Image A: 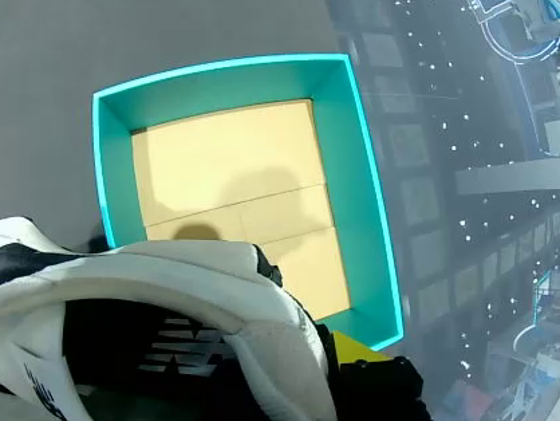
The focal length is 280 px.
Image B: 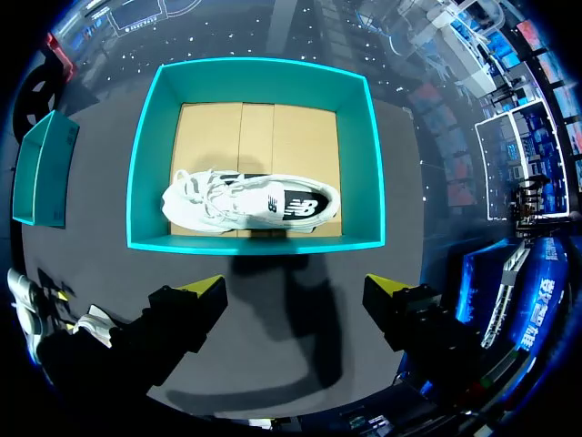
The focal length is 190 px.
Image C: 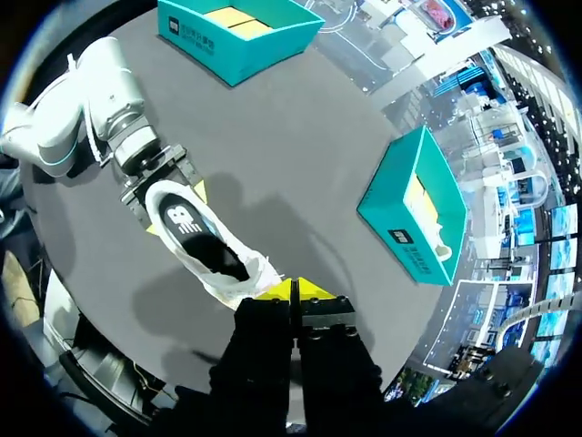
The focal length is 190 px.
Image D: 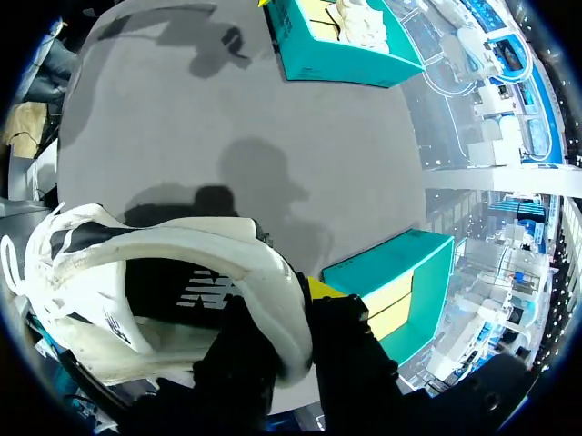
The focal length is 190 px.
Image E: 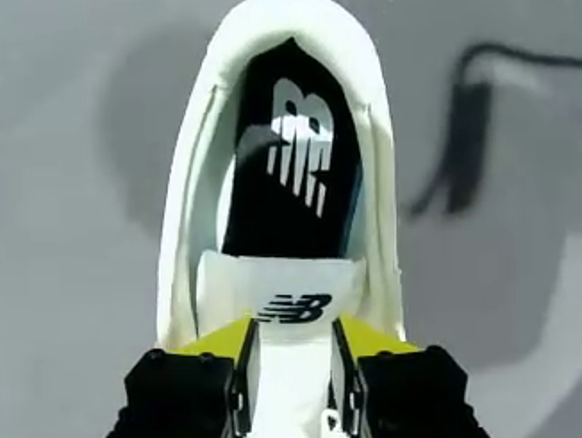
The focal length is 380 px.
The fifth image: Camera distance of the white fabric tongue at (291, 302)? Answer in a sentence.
It's about 4.6 in away.
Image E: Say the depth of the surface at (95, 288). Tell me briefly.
Depth: 8.4 in.
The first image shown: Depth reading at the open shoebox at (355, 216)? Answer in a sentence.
It's 14.6 in away.
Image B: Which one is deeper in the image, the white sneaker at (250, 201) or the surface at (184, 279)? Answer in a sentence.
The farther one is the surface at (184, 279).
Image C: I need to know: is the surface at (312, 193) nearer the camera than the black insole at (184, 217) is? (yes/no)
no
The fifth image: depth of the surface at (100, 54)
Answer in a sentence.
I'd say 7.7 in.
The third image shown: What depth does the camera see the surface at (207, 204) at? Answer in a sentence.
It's 12.6 in away.
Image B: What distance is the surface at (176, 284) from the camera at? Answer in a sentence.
The depth is 12.6 in.
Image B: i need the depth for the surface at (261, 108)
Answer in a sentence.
It's 14.5 in away.
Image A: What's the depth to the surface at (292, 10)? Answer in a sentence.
It's roughly 17.3 in from the lens.
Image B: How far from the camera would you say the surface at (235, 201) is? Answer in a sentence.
The camera is 10.5 in from the surface at (235, 201).
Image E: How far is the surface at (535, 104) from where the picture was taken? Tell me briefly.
Around 8.0 in.
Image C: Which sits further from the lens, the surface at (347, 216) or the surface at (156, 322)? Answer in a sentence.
That's the surface at (347, 216).
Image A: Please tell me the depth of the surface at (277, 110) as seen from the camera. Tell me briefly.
16.8 in, roughly.
